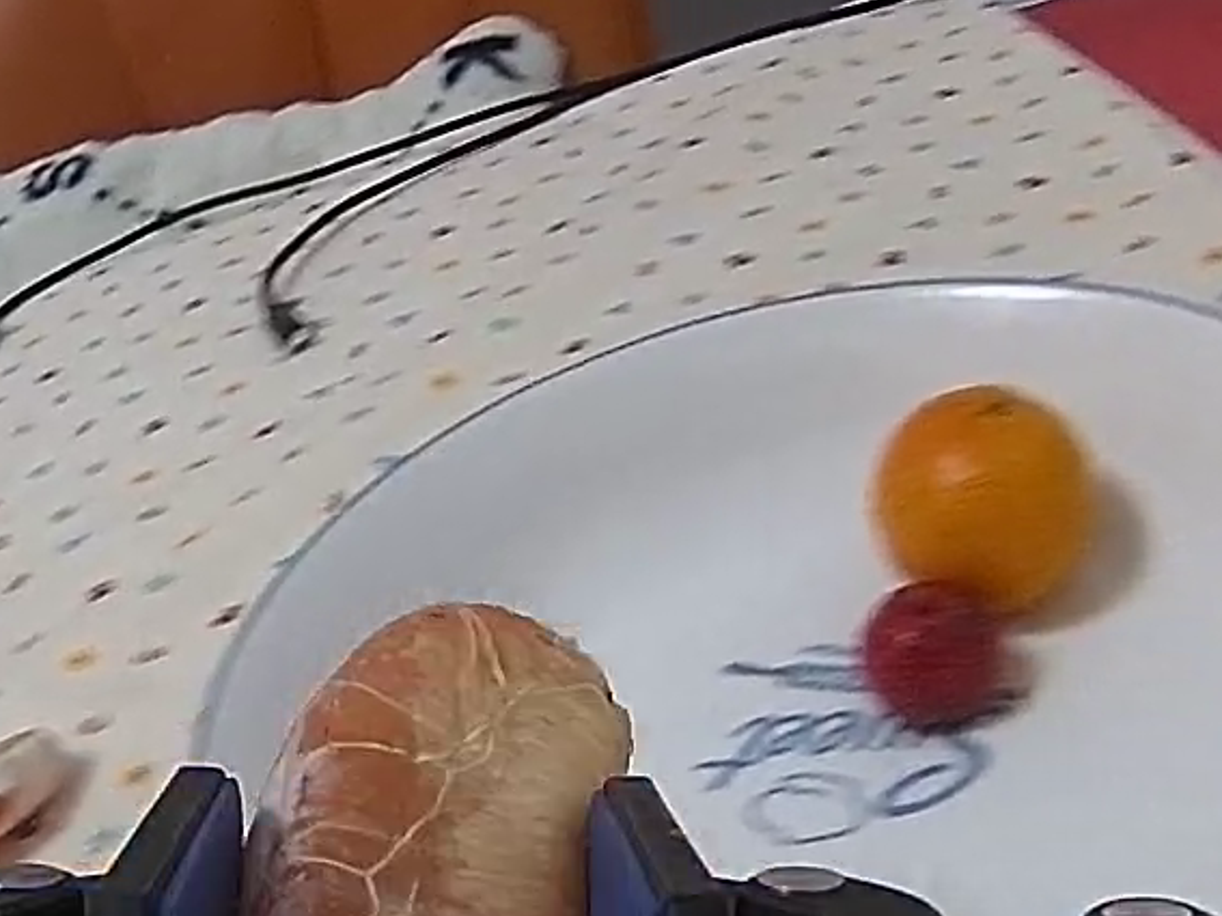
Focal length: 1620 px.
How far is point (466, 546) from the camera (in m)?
0.312
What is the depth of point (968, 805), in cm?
23.9
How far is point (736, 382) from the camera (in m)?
0.325
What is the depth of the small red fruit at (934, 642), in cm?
26.8
